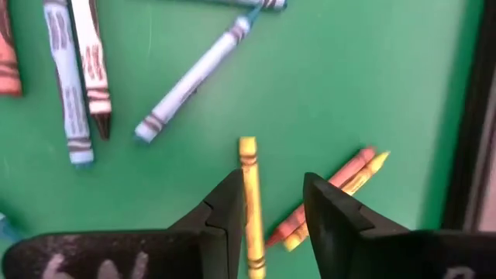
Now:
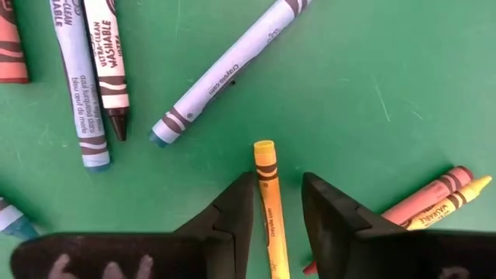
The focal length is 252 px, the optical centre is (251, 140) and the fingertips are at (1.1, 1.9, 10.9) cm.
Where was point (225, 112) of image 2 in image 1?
[191, 115]
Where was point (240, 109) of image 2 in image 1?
[203, 112]
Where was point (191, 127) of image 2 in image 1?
[165, 128]
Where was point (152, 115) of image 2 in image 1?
[131, 120]
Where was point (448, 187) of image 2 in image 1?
[361, 162]
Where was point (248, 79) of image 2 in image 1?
[207, 88]
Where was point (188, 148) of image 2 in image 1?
[163, 145]
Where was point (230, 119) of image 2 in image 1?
[196, 120]
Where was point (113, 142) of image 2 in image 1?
[96, 142]
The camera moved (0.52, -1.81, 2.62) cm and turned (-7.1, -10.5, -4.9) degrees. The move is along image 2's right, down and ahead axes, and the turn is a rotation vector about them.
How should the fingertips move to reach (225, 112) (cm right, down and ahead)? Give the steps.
Same point in image 1: (191, 115)
Lens distortion: small
With the camera's turn undone = (191, 115) rotated by (7.1, 10.5, 4.9) degrees = (241, 81)
Disparity in y = 81 − 112 = -31 px
Pixels from centre = 81 − 140 = -59 px
Depth = (focal length × move down − pixels from centre × move ahead) ÷ disparity = (252 × (-1.81) − (-59) × 2.62) ÷ (-31) = (-456.12 − (-154.58)) ÷ (-31) = -301.54 ÷ (-31) = 9.7 cm
Right of the camera = (x − centre x) × depth ÷ focal length = (225 − 251) × 9.7 ÷ 252 = -1.0 cm
Down from the camera = (y − centre y) × depth ÷ focal length = (112 − 140) × 9.7 ÷ 252 = -1.1 cm
From the fingertips = (right, down, depth) − fingertips = (-1.0, -1.1, 9.7) − (1.1, 1.9, 10.9) = (-2.1, -3.0, -1.2) cm
Between the fingers? no
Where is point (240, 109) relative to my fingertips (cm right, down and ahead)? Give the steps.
Same point in image 1: (203, 112)
Lens distortion: small
With the camera's turn undone = (203, 112) rotated by (7.1, 10.5, 4.9) degrees = (253, 78)
Disparity in y = 78 − 109 = -31 px
Pixels from centre = 78 − 140 = -62 px
Depth = (focal length × move down − pixels from centre × move ahead) ÷ disparity = (252 × (-1.81) − (-62) × 2.62) ÷ (-31) = (-456.12 − (-162.44)) ÷ (-31) = -293.68 ÷ (-31) = 9.5 cm
Right of the camera = (x − centre x) × depth ÷ focal length = (240 − 251) × 9.5 ÷ 252 = -0.4 cm
Down from the camera = (y − centre y) × depth ÷ focal length = (109 − 140) × 9.5 ÷ 252 = -1.2 cm
From the fingertips = (right, down, depth) − fingertips = (-0.4, -1.2, 9.5) − (1.1, 1.9, 10.9) = (-1.5, -3.1, -1.4) cm
Between the fingers? no
